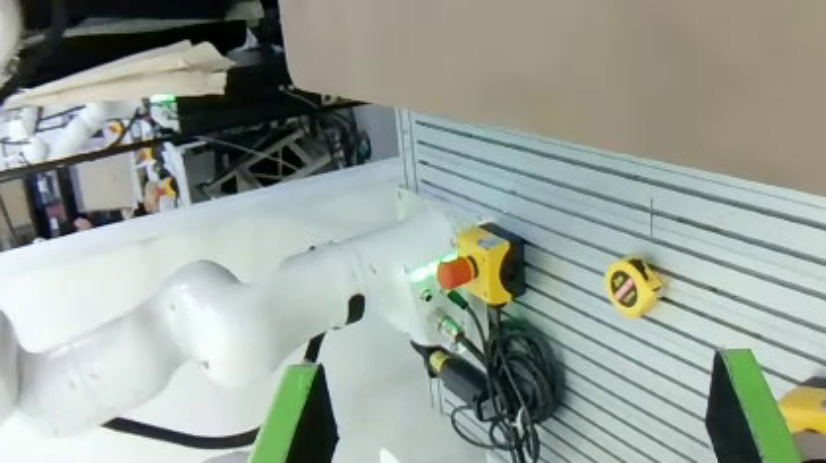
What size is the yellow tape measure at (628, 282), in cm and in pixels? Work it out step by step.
Real span ~ 6.0 cm
Edge pixels: (611, 265), (652, 305)
Span in the image = sqrt((652 - 611)**2 + (305 - 265)**2) = 57 px
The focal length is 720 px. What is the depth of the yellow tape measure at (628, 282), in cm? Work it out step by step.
Depth = focal length * real span / span in the image = 720 * 6.0 / 57 = 75.8 cm
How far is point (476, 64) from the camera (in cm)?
63.9
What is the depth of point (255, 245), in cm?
196.9
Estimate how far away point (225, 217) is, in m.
1.93
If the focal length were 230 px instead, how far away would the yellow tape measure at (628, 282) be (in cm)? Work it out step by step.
Depth = focal length * real span / span in the image = 230 * 6.0 / 57 = 24.2 cm
